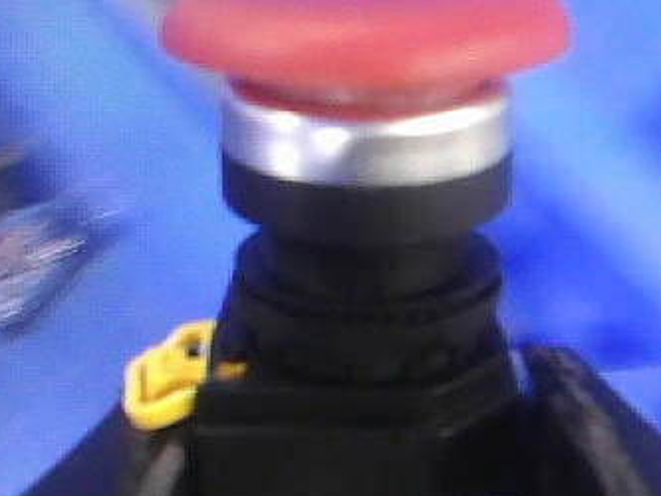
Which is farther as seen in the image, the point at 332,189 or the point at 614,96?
the point at 614,96

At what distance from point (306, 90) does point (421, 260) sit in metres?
0.022

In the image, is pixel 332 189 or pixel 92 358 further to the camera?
pixel 92 358

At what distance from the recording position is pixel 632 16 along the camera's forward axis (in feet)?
1.192

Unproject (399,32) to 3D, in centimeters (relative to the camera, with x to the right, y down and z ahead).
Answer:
(0.6, -1.9, 8.5)

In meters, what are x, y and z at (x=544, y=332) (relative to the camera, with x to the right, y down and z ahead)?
(0.051, 0.020, 0.231)

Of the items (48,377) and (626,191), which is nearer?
(626,191)

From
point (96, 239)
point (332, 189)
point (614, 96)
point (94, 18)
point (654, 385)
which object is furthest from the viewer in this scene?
point (614, 96)

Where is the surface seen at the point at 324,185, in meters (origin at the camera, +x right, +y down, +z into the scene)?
(-0.001, -0.006, 0.091)

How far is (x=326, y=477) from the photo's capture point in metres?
0.101

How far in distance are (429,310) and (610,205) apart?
8.2 centimetres

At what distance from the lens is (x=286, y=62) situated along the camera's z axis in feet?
0.284

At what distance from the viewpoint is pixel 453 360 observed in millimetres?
104

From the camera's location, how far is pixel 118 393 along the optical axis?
301mm

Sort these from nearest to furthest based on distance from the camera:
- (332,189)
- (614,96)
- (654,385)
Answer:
(332,189) → (654,385) → (614,96)

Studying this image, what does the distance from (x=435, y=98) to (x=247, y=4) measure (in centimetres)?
2.0

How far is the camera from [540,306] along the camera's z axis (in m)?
0.220

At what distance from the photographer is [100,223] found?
0.291m

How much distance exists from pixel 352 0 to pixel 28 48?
97mm

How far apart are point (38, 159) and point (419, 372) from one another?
0.205m

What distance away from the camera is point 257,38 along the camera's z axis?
0.088 meters

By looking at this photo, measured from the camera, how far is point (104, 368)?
30.1 centimetres

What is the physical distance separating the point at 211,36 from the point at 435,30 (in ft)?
0.069
